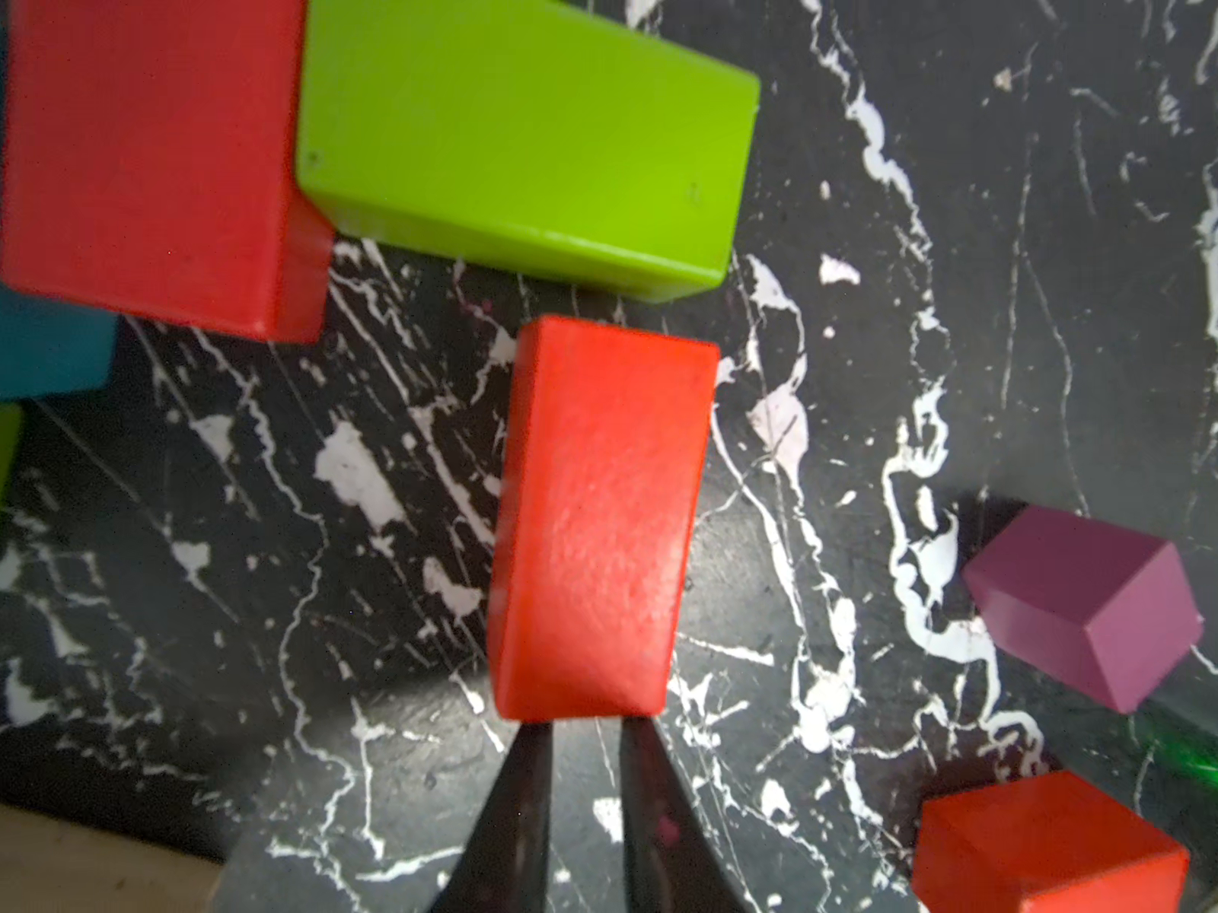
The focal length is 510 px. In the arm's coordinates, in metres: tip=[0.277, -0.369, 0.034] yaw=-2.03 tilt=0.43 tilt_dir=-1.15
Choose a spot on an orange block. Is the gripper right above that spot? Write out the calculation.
Orange block: pixel (1034, 844)
Spot straight below the gripper: (567, 681)
Error right in the picture ≈ 0.122 m
Error up in the picture ≈ -0.053 m
Picture right, in the arm's axes = (cos(yaw), sin(yaw)) = (cos(-2.03), sin(-2.03)) = (-0.443, -0.896)
Picture up, in the arm's axes = (-sin(yaw), cos(yaw)) = (0.896, -0.443)
Move = error right × picture right + error up × picture up = 0.122 × (-0.443, -0.896) + (-0.053) × (0.896, -0.443) = (-0.102, -0.086) m
Goal = tip + move = (0.277, -0.369) + (-0.102, -0.086) = (0.175, -0.455) m
Length of the move = √((-0.102)² + (-0.086)²) = 0.133 m
Lined up (within 0.02 m)? 0.133 ≥ 0.02, so no
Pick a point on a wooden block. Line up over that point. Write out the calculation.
Wooden block: pixel (1080, 587)
Spot straight below the gripper: (567, 681)
Error right in the picture ≈ 0.114 m
Error up in the picture ≈ 0.017 m
Picture right, in the arm's axes = (cos(yaw), sin(yaw)) = (cos(-2.03), sin(-2.03)) = (-0.443, -0.896)
Picture up, in the arm's axes = (-sin(yaw), cos(yaw)) = (0.896, -0.443)
Move = error right × picture right + error up × picture up = 0.114 × (-0.443, -0.896) + 0.017 × (0.896, -0.443) = (-0.035, -0.110) m
Goal = tip + move = (0.277, -0.369) + (-0.035, -0.110) = (0.242, -0.479) m
Length of the move = √((-0.035)² + (-0.110)²) = 0.115 m
Already lined up (within 0.02 m)? 0.115 ≥ 0.02, so no
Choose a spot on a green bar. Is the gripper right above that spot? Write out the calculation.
Green bar: pixel (511, 135)
Spot straight below the gripper: (567, 681)
Error right in the picture ≈ -0.013 m
Error up in the picture ≈ 0.092 m
Picture right, in the arm's axes = (cos(yaw), sin(yaw)) = (cos(-2.03), sin(-2.03)) = (-0.443, -0.896)
Picture up, in the arm's axes = (-sin(yaw), cos(yaw)) = (0.896, -0.443)
Move = error right × picture right + error up × picture up = -0.013 × (-0.443, -0.896) + 0.092 × (0.896, -0.443) = (0.088, -0.029) m
Goal = tip + move = (0.277, -0.369) + (0.088, -0.029) = (0.365, -0.398) m
Length of the move = √(0.088² + (-0.029)²) = 0.093 m
Lined up (within 0.02 m)? 0.093 ≥ 0.02, so no
